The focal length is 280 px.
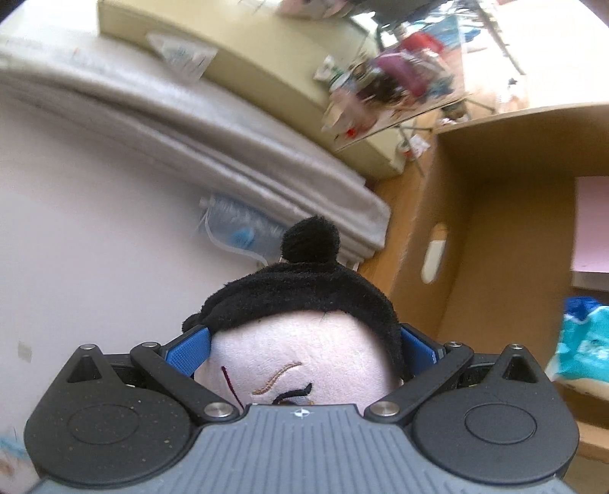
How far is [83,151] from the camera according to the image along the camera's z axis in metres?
0.887

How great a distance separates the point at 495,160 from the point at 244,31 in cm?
111.4

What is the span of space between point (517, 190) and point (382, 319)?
12.21 inches

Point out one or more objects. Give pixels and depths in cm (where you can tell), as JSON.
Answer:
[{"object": "turquoise packet", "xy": [582, 342]}, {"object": "open cardboard box", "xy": [457, 182], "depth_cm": 30.8}]

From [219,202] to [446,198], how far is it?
86.1 centimetres

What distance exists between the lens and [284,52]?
37.87 inches

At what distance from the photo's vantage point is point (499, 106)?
0.788m

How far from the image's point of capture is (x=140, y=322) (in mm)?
1068

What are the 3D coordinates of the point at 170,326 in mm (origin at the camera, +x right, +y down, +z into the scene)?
(-565, 283, 1135)

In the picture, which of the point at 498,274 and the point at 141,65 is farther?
the point at 141,65

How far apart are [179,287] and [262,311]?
115.9 cm

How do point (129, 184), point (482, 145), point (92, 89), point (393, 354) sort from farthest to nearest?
point (129, 184) → point (92, 89) → point (482, 145) → point (393, 354)

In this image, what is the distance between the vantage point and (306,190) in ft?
3.489

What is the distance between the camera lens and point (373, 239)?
1.103 metres

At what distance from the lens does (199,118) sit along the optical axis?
2.777 ft

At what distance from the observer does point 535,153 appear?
0.728 feet

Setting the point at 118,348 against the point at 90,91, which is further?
the point at 118,348

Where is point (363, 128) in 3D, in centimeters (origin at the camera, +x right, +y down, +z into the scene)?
(20.4, -43.6, 85.9)
